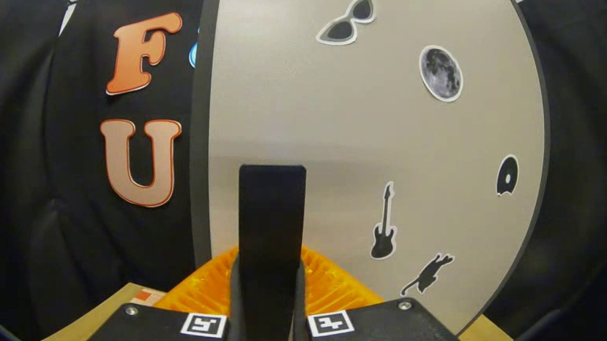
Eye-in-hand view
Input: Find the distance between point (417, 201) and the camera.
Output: 16.1cm
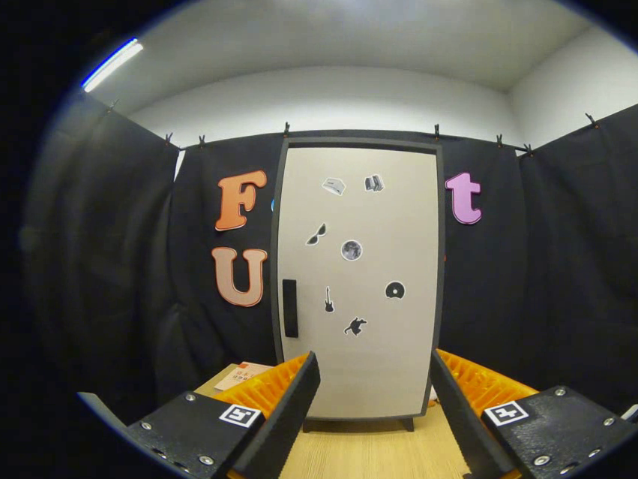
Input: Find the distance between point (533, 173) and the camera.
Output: 84.1cm
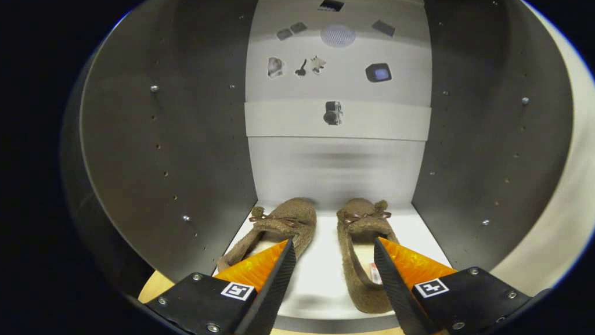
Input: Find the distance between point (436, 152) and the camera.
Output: 24.8cm
